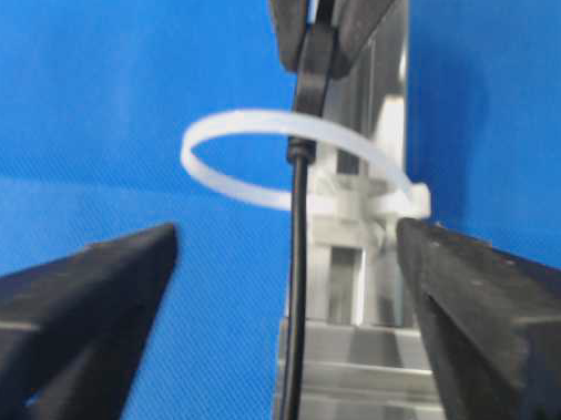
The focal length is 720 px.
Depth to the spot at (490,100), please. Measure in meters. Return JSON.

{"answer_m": 0.238}

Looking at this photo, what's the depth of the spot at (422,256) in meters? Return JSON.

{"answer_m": 0.136}

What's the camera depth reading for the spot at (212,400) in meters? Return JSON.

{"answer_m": 0.202}

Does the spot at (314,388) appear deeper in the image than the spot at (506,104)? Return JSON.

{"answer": false}

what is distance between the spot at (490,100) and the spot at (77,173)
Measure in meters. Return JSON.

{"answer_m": 0.137}

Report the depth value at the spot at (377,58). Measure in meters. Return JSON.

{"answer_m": 0.213}

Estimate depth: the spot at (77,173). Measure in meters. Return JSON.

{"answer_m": 0.231}

